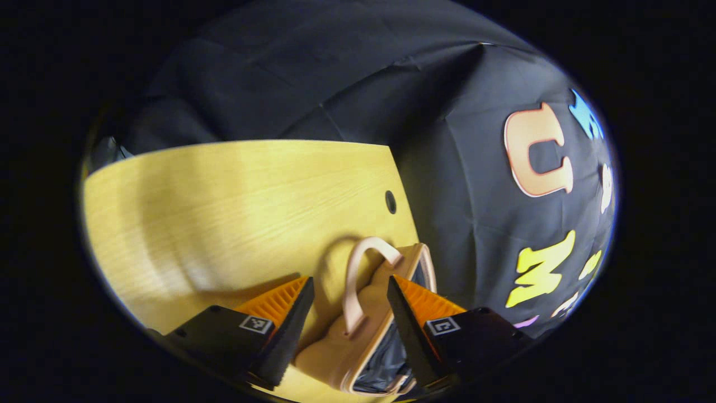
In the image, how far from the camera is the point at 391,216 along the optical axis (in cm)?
36.6

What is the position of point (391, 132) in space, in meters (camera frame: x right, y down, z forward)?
(0.100, -0.233, 0.463)

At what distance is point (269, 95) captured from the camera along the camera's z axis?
360mm

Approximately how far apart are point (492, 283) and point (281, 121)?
35.95 inches

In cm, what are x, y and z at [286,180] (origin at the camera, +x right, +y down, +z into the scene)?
(-6.6, -2.6, 15.6)

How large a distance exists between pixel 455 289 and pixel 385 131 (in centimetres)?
63.3

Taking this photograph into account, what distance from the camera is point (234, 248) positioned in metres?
0.100

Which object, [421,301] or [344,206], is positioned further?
[344,206]

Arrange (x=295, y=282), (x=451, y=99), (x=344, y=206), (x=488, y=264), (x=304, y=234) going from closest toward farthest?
1. (x=295, y=282)
2. (x=304, y=234)
3. (x=344, y=206)
4. (x=451, y=99)
5. (x=488, y=264)

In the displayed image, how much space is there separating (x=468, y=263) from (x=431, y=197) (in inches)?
10.75

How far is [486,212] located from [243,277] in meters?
0.538

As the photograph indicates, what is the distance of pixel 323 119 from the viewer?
1.605 feet

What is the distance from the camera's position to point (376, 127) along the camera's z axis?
47.1 centimetres

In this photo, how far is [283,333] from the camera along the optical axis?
0.060 m

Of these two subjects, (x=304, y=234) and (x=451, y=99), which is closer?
(x=304, y=234)

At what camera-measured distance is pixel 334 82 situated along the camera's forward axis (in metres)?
0.362

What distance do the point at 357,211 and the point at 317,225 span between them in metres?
0.085

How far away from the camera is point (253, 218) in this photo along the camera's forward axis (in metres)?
0.120

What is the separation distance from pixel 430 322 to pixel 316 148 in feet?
0.718

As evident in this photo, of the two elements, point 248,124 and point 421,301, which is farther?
point 248,124

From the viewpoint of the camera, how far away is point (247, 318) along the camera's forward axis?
0.060m

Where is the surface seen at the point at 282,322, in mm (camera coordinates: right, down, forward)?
(-40, 71, 70)

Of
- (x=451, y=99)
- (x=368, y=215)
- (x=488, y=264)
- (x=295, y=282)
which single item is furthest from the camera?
(x=488, y=264)
